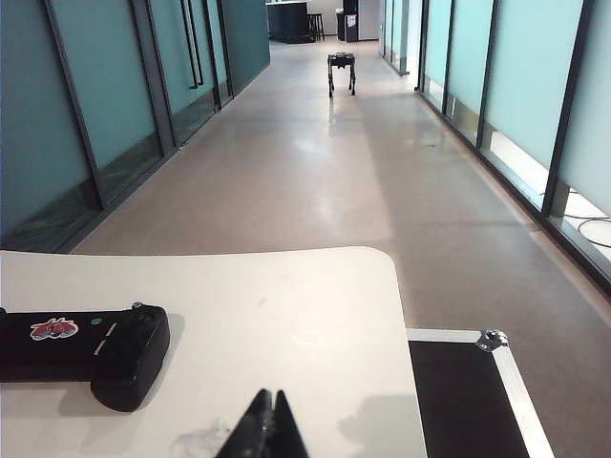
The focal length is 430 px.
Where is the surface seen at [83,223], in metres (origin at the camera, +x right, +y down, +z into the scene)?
(-1.176, -0.020, 2.255)

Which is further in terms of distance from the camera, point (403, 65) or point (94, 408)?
point (403, 65)

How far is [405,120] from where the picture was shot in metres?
4.035

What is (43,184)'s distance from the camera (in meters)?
1.951

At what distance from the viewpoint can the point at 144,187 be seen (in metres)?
2.843

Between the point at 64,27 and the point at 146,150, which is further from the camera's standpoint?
the point at 146,150

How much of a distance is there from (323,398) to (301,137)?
3447 mm

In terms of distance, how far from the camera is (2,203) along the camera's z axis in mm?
1705

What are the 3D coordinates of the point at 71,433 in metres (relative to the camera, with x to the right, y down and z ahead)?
(-0.197, 0.170, 0.358)

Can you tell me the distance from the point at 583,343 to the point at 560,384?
21.9 cm

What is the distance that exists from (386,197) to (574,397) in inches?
58.55

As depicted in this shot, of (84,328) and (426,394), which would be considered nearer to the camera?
(84,328)

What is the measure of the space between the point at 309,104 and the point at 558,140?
3.289 meters

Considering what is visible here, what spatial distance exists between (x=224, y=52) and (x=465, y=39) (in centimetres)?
274.1

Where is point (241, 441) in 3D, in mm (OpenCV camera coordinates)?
(-13, 39, 80)

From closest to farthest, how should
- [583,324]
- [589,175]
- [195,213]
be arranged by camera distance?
[583,324], [589,175], [195,213]

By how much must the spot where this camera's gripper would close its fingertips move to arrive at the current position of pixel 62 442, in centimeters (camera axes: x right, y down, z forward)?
(-19.2, 13.6, 25.5)

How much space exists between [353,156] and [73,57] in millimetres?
1844

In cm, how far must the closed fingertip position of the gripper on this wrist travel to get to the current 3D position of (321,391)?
30.9

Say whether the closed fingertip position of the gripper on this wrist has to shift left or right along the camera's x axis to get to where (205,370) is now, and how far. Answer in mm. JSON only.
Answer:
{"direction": "left", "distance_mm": 91}

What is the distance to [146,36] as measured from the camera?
3.023 meters

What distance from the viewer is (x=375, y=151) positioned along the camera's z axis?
3.294 meters

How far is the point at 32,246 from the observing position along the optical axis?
6.206ft

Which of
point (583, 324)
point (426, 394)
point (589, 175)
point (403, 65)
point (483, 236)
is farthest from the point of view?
point (403, 65)

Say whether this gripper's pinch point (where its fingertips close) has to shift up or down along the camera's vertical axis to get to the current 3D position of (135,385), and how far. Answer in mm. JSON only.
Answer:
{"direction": "down", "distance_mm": 94}

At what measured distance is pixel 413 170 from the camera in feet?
9.443

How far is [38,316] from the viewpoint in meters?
0.453
